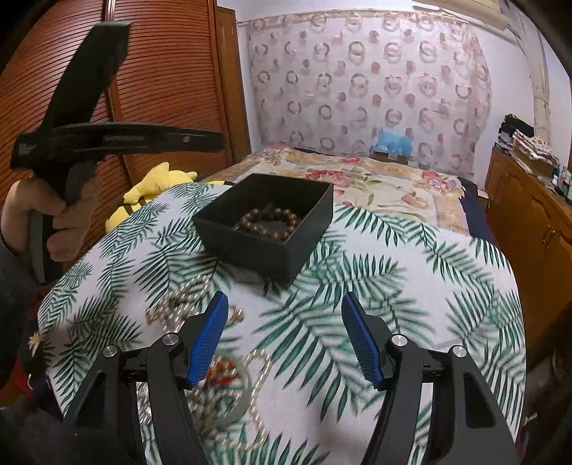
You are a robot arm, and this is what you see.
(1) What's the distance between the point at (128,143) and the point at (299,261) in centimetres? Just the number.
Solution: 19
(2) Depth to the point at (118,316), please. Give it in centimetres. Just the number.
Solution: 20
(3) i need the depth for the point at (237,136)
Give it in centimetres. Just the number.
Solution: 138
